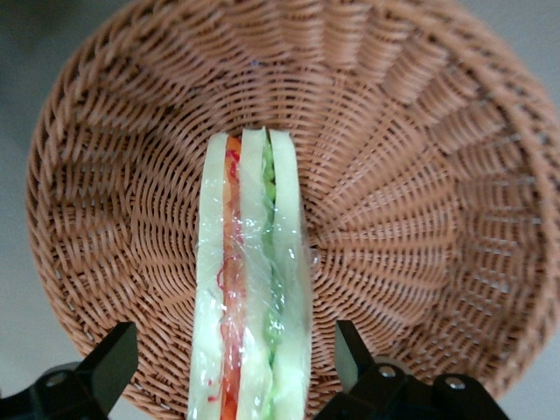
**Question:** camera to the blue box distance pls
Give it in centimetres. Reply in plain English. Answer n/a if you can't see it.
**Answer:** n/a

**Question:** Which is closer to where the photo was taken from, the sandwich or the spot at (99,160)? Reply in plain English. Answer n/a if you can't see it.
**Answer:** The sandwich is nearer.

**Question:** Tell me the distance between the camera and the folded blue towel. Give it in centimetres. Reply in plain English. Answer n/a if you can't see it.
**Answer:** n/a

